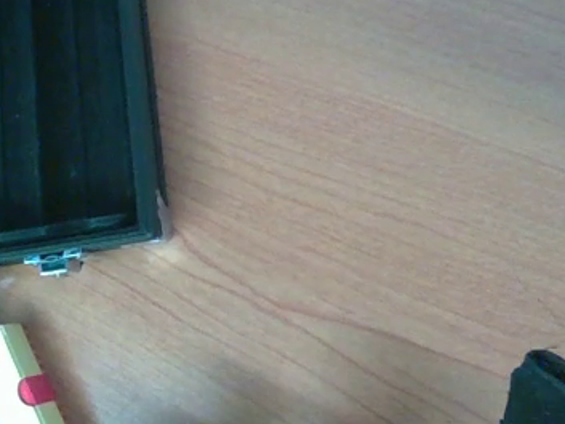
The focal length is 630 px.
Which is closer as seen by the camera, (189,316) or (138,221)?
(138,221)

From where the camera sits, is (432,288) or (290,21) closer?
(432,288)

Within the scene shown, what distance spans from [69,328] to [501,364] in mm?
184

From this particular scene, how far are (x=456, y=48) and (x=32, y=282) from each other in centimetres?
22.1

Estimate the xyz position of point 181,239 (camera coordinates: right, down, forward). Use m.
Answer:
(-0.046, 0.012, 0.283)

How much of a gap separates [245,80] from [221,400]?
143 mm

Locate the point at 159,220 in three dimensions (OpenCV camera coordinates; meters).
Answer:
(-0.053, 0.003, 0.264)

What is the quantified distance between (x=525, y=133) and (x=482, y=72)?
31 millimetres

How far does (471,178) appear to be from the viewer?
27.0cm

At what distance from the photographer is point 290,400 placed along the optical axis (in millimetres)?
268

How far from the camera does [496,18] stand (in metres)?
0.278

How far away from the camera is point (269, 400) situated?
269mm

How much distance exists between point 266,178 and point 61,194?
0.093m

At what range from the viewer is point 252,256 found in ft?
0.912

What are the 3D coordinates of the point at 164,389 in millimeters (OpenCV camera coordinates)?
(-52, 77, 275)

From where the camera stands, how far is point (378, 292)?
0.883ft

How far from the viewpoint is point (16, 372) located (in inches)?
10.36

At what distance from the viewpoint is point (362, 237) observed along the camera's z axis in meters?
0.273

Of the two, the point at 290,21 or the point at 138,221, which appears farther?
the point at 290,21

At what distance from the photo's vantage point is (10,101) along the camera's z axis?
0.290 meters

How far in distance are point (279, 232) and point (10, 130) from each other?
0.138m
